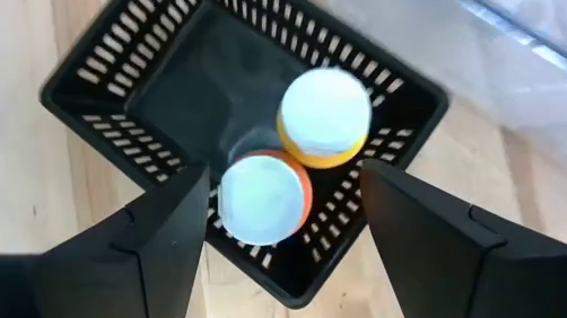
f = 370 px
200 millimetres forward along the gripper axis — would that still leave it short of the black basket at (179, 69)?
No.
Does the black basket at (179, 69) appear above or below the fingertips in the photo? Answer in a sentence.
The black basket at (179, 69) appears above the fingertips in the photo.
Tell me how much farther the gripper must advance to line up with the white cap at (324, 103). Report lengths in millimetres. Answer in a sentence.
In the gripper's forward direction, the gap from the tips to the white cap at (324, 103) measures 10 millimetres.
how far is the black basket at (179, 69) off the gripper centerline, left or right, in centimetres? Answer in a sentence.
The side offset from the fingertips to the black basket at (179, 69) works out to 6.0 centimetres to the left.
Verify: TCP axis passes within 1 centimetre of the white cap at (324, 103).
No.
